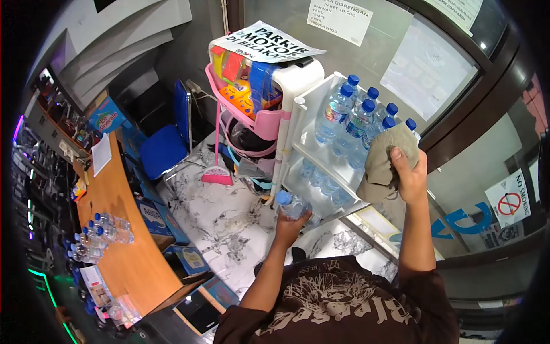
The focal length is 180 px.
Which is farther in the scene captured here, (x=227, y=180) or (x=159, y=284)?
(x=227, y=180)

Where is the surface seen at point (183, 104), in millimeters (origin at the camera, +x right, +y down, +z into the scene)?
(-654, -451, 963)

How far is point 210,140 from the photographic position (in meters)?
1.800

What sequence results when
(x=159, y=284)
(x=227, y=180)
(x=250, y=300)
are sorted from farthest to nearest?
(x=227, y=180)
(x=159, y=284)
(x=250, y=300)

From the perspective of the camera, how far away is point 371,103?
368 mm

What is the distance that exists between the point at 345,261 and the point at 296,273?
16.5 cm

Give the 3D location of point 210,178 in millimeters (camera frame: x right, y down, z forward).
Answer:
(-670, 43, 1530)

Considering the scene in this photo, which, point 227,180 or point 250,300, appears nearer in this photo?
point 250,300

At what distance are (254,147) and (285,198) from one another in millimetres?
491

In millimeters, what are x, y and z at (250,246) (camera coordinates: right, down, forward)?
(-278, 621, 1398)

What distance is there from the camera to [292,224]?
438 millimetres

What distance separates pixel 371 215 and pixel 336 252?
52.3cm

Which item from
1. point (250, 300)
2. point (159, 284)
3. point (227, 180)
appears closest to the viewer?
point (250, 300)

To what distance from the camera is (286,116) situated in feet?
1.549

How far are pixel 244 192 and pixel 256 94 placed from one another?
47.55 inches

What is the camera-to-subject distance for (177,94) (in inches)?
38.77

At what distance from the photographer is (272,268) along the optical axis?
1.318ft

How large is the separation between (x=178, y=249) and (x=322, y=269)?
3.600 ft

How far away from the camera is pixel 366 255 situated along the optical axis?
145.9cm

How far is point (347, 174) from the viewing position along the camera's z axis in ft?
1.759

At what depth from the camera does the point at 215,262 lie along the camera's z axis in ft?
4.313

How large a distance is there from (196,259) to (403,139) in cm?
143.4
